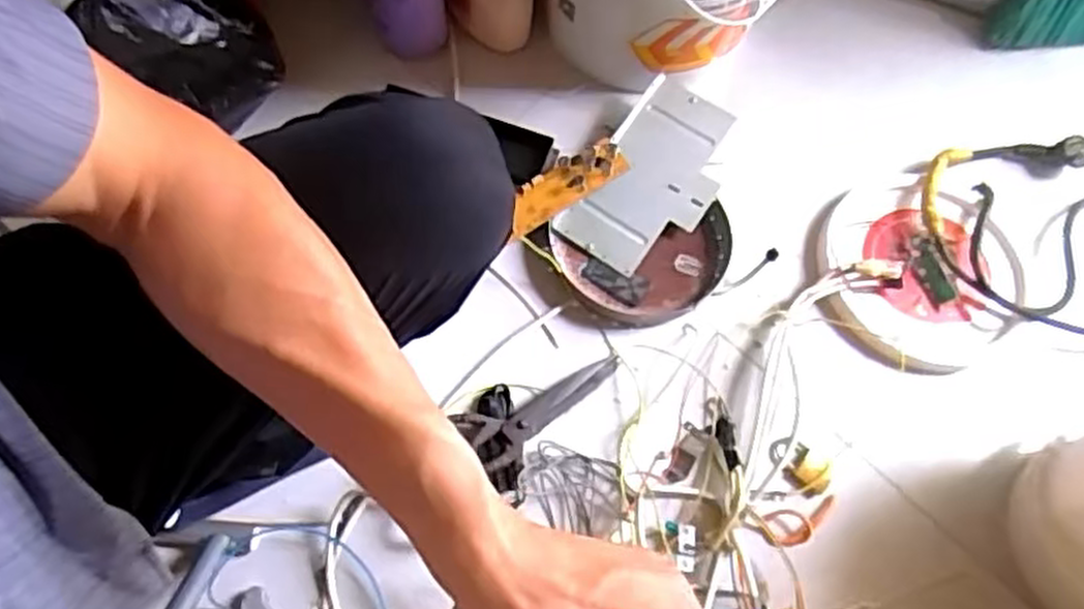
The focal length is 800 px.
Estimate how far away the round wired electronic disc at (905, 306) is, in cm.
88.0
